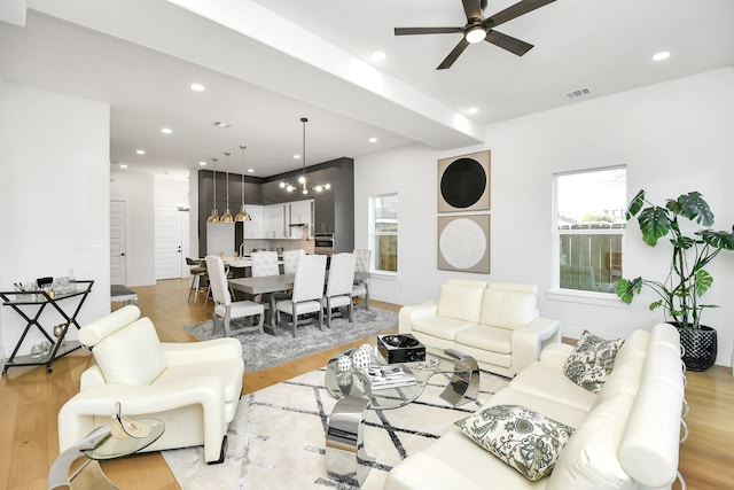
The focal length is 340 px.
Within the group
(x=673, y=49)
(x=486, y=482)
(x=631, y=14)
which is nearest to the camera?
(x=486, y=482)

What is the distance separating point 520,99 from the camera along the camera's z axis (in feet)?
13.9

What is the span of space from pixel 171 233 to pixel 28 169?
21.0 feet

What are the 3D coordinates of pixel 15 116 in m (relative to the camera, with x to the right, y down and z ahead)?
(-3.84, -1.40, 3.75)

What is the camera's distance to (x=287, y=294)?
213 inches

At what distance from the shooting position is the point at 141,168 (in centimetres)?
819

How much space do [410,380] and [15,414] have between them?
9.77 ft

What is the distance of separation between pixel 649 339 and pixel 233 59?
352 centimetres

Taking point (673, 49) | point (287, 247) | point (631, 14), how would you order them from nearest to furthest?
point (631, 14) → point (673, 49) → point (287, 247)

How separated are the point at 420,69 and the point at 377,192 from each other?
350cm

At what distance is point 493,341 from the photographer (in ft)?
10.5

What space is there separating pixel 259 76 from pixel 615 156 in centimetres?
407

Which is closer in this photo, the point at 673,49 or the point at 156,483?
the point at 156,483

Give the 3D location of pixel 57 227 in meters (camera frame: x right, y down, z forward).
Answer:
(-3.60, -0.20, 4.00)

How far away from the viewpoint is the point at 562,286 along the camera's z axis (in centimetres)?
470

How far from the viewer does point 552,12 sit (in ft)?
8.45

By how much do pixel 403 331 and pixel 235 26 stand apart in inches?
127

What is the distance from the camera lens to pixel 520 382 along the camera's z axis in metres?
2.27

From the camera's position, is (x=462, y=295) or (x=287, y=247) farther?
(x=287, y=247)

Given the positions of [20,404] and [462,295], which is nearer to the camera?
[20,404]

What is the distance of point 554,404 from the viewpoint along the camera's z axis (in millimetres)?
2008

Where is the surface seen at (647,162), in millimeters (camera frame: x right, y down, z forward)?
(3177, -936, 3889)

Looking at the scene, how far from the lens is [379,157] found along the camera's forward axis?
271 inches
